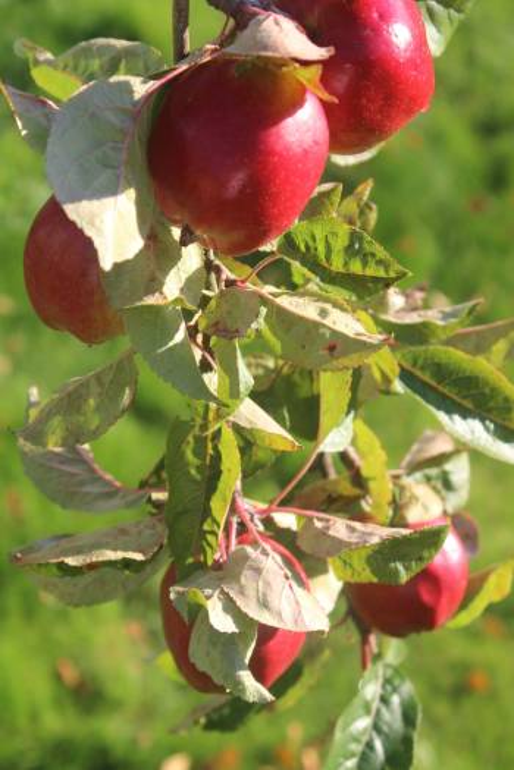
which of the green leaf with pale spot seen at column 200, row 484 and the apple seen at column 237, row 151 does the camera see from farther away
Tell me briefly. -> The green leaf with pale spot lies farther out.
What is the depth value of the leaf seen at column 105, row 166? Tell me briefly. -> Its depth is about 65.0 centimeters.
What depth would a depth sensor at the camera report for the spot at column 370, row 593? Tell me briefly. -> Looks like 95.8 centimeters.
